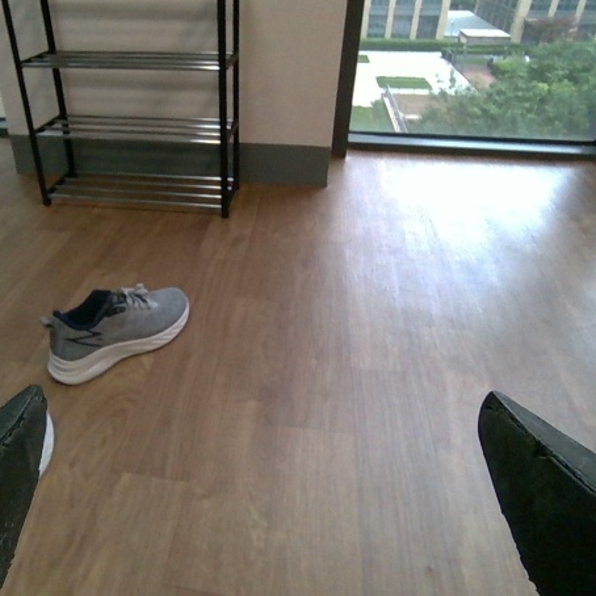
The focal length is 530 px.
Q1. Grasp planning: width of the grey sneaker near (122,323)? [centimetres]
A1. Around 11.6 centimetres

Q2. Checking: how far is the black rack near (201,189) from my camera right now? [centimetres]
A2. Around 149.6 centimetres

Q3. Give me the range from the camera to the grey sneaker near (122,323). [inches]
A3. Around 32.8 inches

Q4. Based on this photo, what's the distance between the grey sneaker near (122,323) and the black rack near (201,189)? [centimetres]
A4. Around 75.0 centimetres

